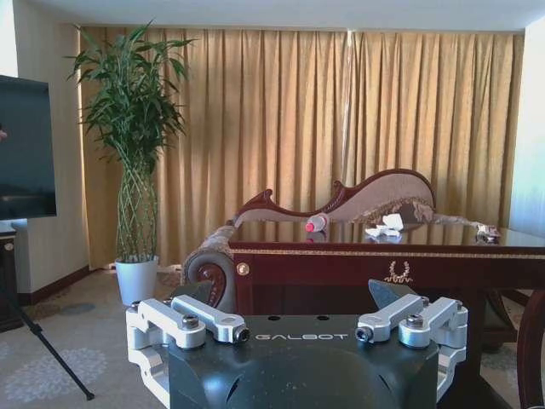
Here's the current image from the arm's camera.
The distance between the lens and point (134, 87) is 243.6 cm.
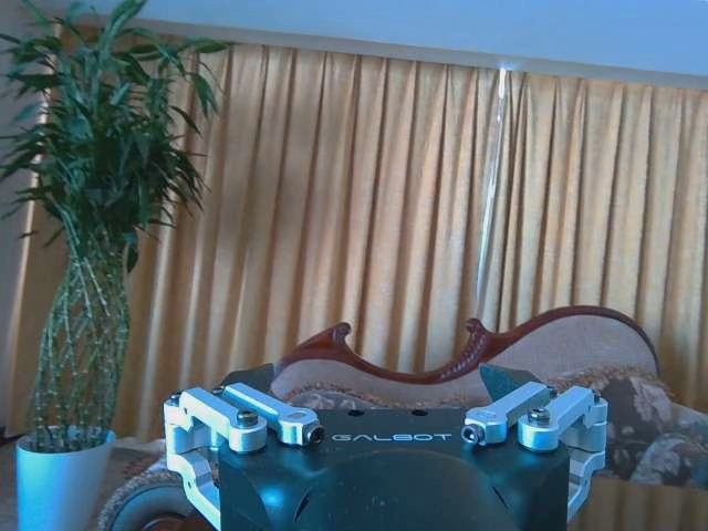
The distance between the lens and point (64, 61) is 164.4 cm.
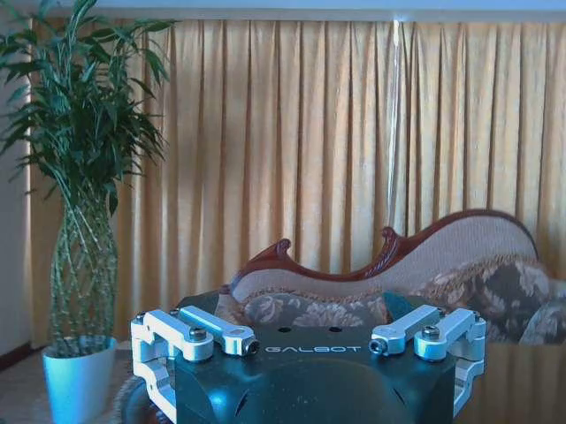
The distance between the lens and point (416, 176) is 244.1 cm.
